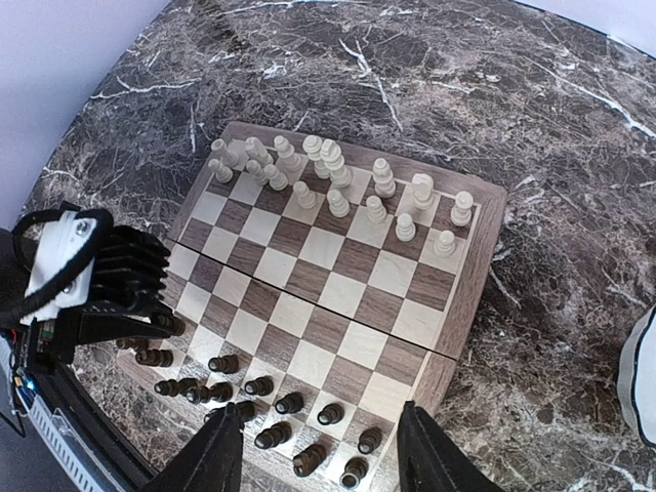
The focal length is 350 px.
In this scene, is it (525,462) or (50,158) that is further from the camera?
(50,158)

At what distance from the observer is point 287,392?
0.255 meters

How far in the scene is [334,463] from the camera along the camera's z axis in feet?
0.751

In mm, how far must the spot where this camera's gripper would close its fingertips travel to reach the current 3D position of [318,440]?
172

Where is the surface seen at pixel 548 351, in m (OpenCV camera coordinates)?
(0.185, 0.084, 0.233)

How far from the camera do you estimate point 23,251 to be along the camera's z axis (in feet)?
0.470

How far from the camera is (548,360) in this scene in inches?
9.07

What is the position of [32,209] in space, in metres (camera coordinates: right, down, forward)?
(-0.515, -0.067, 0.486)

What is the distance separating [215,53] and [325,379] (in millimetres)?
462

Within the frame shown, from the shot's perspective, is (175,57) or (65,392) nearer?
(65,392)

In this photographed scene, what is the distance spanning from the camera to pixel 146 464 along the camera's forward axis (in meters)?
0.289

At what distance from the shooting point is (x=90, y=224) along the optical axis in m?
0.126

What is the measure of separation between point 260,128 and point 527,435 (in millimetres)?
373

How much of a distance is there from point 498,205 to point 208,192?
0.266 meters

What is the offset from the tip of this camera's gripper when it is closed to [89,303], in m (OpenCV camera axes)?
(-0.092, -0.029, 0.026)

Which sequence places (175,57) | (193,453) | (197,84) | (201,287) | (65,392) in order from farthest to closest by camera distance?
(175,57), (197,84), (65,392), (201,287), (193,453)

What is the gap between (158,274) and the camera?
135mm

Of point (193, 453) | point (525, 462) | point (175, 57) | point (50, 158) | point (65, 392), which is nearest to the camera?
point (193, 453)

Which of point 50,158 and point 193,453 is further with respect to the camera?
point 50,158

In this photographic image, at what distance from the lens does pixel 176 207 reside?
375mm

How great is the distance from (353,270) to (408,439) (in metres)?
0.187

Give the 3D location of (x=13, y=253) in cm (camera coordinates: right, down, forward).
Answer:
(-16.0, 0.4, 13.7)

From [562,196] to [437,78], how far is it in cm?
18.0

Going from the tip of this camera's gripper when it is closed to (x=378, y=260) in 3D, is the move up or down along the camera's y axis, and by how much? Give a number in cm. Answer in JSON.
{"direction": "up", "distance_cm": 4.1}

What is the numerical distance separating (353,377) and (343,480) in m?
0.078

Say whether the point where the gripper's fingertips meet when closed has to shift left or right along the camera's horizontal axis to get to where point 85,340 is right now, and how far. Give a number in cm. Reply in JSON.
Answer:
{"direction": "left", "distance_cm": 13.1}

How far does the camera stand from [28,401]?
1.179 ft
